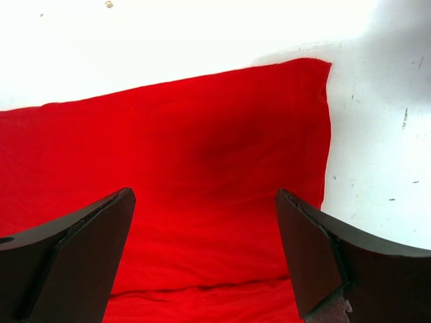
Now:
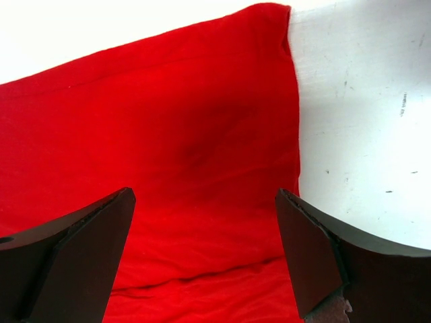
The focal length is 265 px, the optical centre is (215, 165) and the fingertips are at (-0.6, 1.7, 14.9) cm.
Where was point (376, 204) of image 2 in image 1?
[379, 211]
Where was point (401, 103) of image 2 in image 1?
[402, 117]
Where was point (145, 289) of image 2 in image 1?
[164, 292]
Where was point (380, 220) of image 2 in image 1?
[383, 227]
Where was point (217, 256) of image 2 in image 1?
[235, 265]
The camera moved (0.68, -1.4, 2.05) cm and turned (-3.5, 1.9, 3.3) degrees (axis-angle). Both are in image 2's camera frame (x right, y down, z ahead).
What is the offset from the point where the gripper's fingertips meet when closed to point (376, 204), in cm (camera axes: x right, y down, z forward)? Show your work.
Same point in image 1: (379, 211)
Lens distortion: small
With the camera's turn undone = (379, 211) rotated by (3.5, -1.9, -3.3) degrees = (368, 185)
Disparity in y = 185 - 204 = -19 px
Pixels from centre = 185 - 165 = 20 px
Depth = (focal length * move down - pixels from centre * move ahead) / disparity = (265 * (-1.4) - 20 * 2.05) / (-19) = (-371 - 41) / (-19) = -412 / (-19) = 21.7 cm
Right of the camera = (x - centre x) * depth / focal length = (376 - 215) * 21.7 / 265 = 13.2 cm
Down from the camera = (y - centre y) * depth / focal length = (204 - 165) * 21.7 / 265 = 3.2 cm
Offset = (right, down, depth) - fingertips = (13.2, 3.2, 21.7) - (-0.6, 1.7, 14.9) = (13.8, 1.5, 6.8) cm
Between the fingers? no
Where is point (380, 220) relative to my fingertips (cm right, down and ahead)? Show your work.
Same point in image 1: (383, 227)
Lens distortion: small
With the camera's turn undone = (383, 227) rotated by (3.5, -1.9, -3.3) degrees = (372, 200)
Disparity in y = 200 - 220 = -20 px
Pixels from centre = 200 - 165 = 35 px
Depth = (focal length * move down - pixels from centre * move ahead) / disparity = (265 * (-1.4) - 35 * 2.05) / (-20) = (-371 - 71.75) / (-20) = -442.75 / (-20) = 22.1 cm
Right of the camera = (x - centre x) * depth / focal length = (380 - 215) * 22.1 / 265 = 13.8 cm
Down from the camera = (y - centre y) * depth / focal length = (220 - 165) * 22.1 / 265 = 4.6 cm
Offset = (right, down, depth) - fingertips = (13.8, 4.6, 22.1) - (-0.6, 1.7, 14.9) = (14.4, 2.9, 7.2) cm
Between the fingers? no
